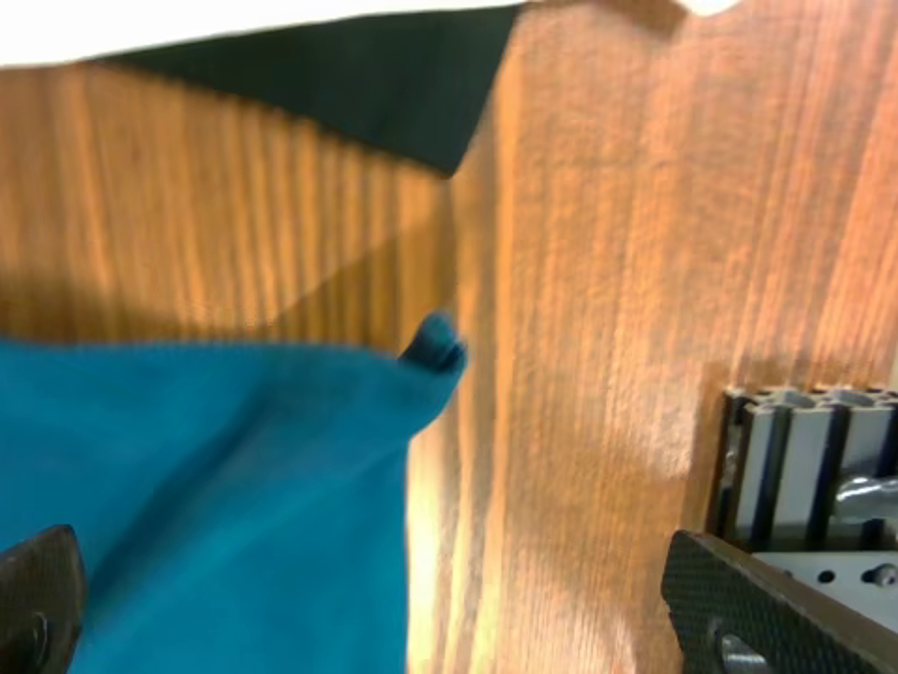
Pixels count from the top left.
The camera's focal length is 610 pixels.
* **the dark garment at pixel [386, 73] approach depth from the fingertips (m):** 0.130
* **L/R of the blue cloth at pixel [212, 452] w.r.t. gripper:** left
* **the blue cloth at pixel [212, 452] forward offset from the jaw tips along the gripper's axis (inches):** 4.5
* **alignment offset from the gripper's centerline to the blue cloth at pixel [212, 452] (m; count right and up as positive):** [-0.066, -0.062]
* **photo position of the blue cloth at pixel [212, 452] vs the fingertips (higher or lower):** higher
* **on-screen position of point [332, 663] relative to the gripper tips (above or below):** below
